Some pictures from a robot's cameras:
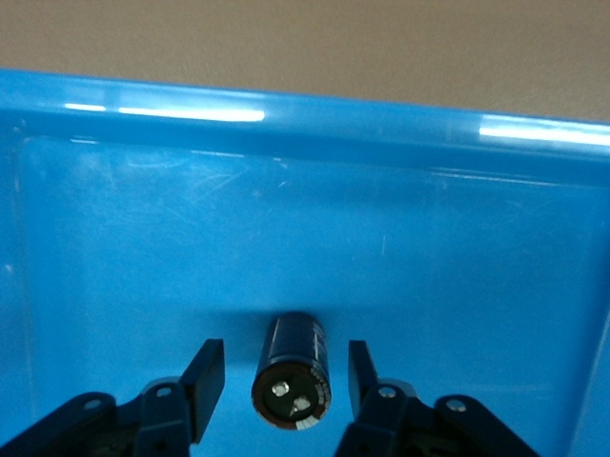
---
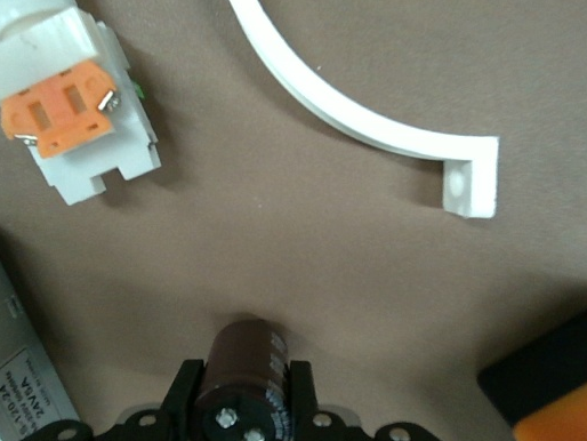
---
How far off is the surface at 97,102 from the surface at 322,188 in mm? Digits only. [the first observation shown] 94
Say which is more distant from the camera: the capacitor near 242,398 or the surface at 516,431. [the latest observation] surface at 516,431
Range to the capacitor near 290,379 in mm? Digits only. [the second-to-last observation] 135
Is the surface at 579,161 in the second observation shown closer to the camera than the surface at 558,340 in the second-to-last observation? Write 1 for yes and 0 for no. 1
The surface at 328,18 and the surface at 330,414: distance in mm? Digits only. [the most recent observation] 122
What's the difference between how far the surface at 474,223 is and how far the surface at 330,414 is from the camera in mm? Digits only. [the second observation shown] 42
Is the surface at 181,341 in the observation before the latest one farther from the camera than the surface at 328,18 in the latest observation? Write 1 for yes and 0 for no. 1
